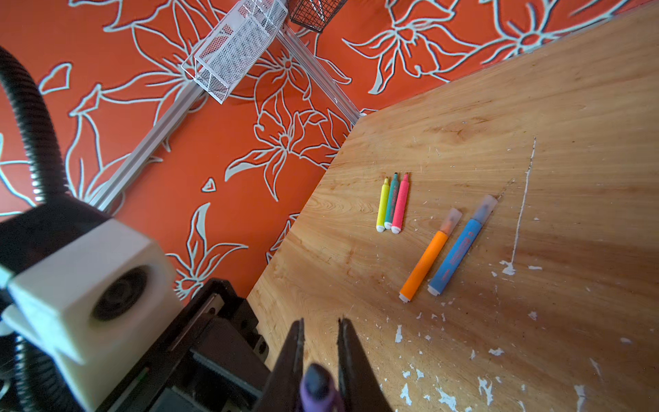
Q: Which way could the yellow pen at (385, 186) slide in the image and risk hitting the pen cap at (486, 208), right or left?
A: Right.
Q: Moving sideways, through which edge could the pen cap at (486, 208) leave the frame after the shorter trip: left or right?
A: Right.
